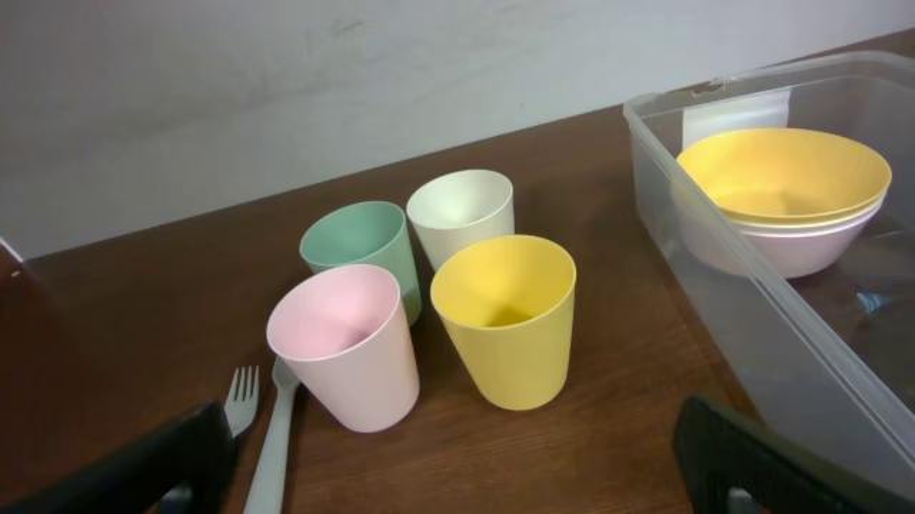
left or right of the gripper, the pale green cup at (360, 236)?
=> left
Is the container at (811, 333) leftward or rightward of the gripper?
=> right
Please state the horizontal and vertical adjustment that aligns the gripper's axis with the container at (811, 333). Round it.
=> right by 0.13 metres, then down by 0.03 metres
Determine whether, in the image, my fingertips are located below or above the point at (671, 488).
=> above
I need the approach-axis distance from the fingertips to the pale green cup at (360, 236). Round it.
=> 0.27 metres
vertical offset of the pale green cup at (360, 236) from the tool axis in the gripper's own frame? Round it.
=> down by 0.07 metres
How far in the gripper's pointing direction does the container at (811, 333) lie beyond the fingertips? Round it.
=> 0.07 metres
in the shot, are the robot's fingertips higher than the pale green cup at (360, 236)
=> no
